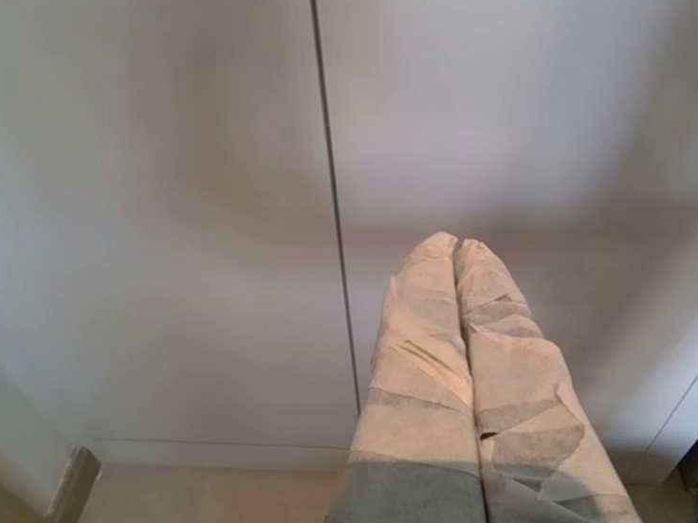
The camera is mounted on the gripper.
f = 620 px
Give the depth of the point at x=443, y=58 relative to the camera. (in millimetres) 463
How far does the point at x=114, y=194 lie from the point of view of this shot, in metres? 0.584
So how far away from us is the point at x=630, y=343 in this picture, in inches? 28.5
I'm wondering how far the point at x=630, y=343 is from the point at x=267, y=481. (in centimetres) 65.3
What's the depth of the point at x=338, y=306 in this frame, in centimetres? 69.8
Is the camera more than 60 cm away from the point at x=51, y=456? Yep.
